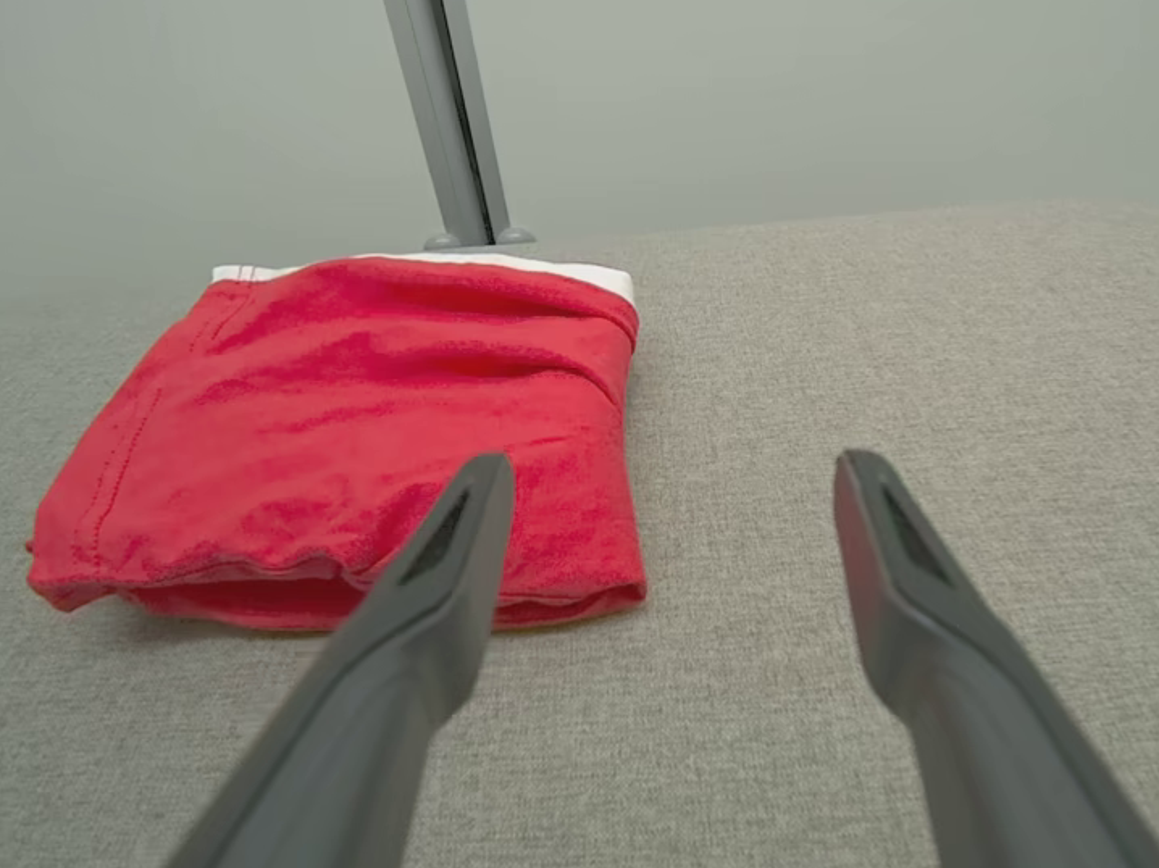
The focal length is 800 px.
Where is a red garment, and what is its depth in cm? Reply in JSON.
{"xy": [375, 367], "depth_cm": 24.9}
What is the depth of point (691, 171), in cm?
77.0
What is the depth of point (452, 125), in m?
0.743
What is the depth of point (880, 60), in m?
0.713
